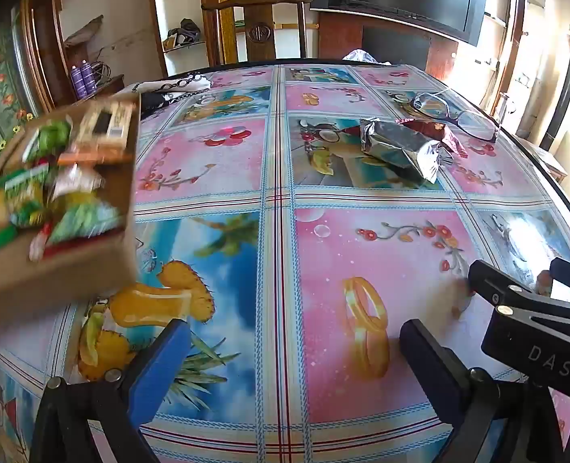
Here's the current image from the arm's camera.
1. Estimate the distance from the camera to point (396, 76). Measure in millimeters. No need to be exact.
402
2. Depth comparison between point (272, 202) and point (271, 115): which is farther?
point (271, 115)
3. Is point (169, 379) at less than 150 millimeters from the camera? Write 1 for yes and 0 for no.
1
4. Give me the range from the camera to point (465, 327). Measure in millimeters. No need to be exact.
103
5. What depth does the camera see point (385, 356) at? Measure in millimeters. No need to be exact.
99
